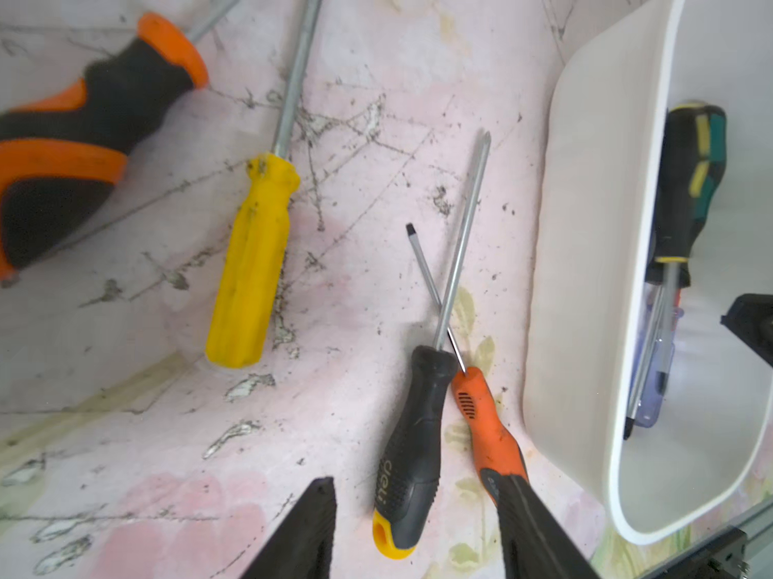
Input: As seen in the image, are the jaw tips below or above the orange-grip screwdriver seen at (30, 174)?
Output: below
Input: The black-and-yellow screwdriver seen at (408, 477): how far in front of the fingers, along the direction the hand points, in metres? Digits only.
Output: 0.037
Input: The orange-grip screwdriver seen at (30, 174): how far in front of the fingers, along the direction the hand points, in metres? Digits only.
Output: 0.023
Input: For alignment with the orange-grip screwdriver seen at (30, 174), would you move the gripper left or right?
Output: left
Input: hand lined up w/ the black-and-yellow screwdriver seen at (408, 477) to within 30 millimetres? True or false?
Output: false
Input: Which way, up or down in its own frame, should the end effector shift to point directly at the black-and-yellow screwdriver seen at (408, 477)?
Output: down
